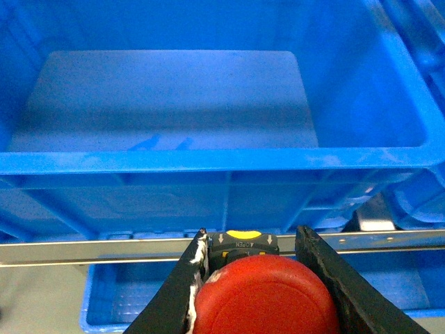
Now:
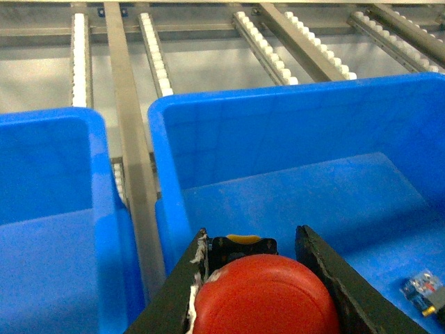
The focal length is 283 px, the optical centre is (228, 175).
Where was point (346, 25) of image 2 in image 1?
out of view
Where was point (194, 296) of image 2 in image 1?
on the gripper
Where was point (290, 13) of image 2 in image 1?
out of view
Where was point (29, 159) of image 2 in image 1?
out of view
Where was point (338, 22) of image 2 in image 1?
out of view
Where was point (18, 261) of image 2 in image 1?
[228, 73]
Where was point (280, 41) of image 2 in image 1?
out of view
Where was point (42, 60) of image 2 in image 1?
out of view
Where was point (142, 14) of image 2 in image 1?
out of view
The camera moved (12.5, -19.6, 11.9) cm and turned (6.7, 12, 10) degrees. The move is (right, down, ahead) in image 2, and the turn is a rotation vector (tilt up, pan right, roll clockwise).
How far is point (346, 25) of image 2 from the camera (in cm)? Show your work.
Match in image 1: out of view, so can't triangulate
Depth by eye ~ 100.1 cm
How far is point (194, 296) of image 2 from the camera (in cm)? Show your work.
Match in image 1: it moves with the camera, so can't triangulate
Depth by eye ~ 6.6 cm
